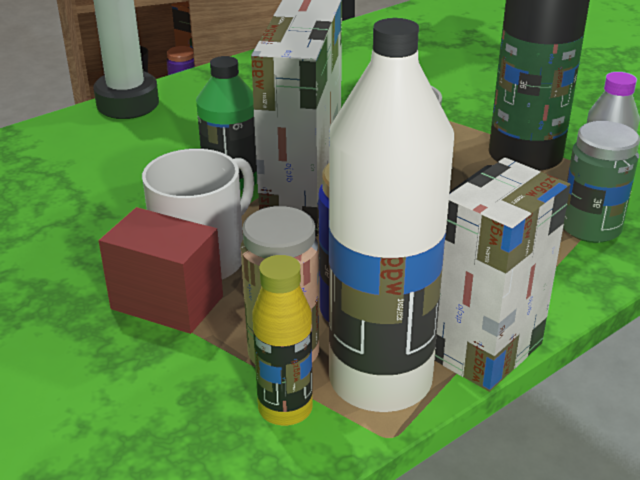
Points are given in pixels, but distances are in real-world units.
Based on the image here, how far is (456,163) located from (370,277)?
0.44 m

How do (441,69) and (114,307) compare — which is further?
(441,69)

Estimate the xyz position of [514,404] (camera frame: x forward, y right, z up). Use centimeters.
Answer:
(184.8, 39.3, -33.2)

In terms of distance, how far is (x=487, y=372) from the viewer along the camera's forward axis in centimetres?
75.1

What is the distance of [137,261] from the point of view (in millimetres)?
800

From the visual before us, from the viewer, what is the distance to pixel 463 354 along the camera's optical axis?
2.499ft

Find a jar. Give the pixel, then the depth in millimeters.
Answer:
[600,180], 888 millimeters

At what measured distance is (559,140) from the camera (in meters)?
1.04

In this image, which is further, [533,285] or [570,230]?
[570,230]

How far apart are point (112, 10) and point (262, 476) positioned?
0.64 metres

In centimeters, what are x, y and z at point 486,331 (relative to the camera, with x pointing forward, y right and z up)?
(73.1, 13.3, -7.3)

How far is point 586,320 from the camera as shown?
836mm

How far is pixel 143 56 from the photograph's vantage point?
7.516 feet

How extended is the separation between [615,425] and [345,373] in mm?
1230

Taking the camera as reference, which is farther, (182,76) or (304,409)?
(182,76)

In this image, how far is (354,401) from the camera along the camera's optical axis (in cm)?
74.6

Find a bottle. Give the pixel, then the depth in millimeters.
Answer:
(282, 343), 681 millimeters

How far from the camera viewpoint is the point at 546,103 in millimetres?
1005

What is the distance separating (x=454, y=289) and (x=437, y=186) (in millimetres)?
129
